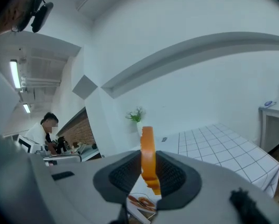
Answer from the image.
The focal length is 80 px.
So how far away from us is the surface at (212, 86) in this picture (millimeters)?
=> 496mm
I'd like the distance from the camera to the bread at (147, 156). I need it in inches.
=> 4in
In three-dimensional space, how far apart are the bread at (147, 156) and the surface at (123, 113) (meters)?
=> 0.89m
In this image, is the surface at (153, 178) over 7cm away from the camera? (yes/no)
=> Yes
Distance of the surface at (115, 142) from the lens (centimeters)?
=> 86cm
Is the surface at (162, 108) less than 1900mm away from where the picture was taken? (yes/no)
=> Yes
